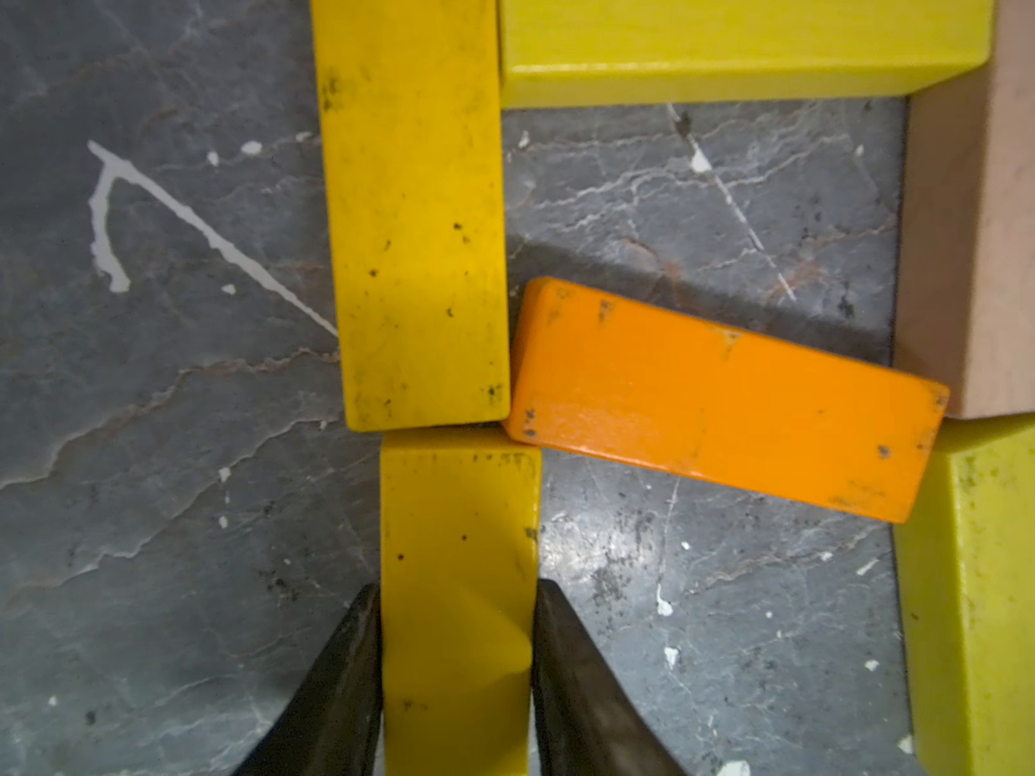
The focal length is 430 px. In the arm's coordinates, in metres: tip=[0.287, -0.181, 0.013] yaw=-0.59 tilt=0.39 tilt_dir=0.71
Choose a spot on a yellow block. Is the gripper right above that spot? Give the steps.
Yellow block: at (457, 537)
Where the gripper would land: (457, 616)
Offset right in the image ~ -0.001 m
Offset up in the image ~ 0.023 m
Image right, in the arm's axes = (cos(yaw), sin(yaw)) = (cos(-0.59), sin(-0.59)) = (0.831, -0.556)
Image up, in the arm's axes = (-sin(yaw), cos(yaw)) = (0.556, 0.831)
Move = offset right * image right + offset up * image up = -0.001 * (0.831, -0.556) + 0.023 * (0.556, 0.831) = (0.012, 0.020) m
Target = tip + move = (0.287, -0.181) + (0.012, 0.020) = (0.299, -0.161) m
Distance to move = sqrt(0.012**2 + 0.020**2) = 0.023 m
Lined up (within 0.02 m)? 0.023 >= 0.02, so no
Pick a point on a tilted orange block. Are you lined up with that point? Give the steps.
Tilted orange block: at (725, 403)
Where the gripper would land: (457, 616)
Offset right in the image ~ 0.049 m
Offset up in the image ~ 0.045 m
Image right, in the arm's axes = (cos(yaw), sin(yaw)) = (cos(-0.59), sin(-0.59)) = (0.831, -0.556)
Image up, in the arm's axes = (-sin(yaw), cos(yaw)) = (0.556, 0.831)
Move = offset right * image right + offset up * image up = 0.049 * (0.831, -0.556) + 0.045 * (0.556, 0.831) = (0.066, 0.010) m
Target = tip + move = (0.287, -0.181) + (0.066, 0.010) = (0.353, -0.171) m
Distance to move = sqrt(0.066**2 + 0.010**2) = 0.067 m
Lined up (within 0.02 m)? 0.067 >= 0.02, so no
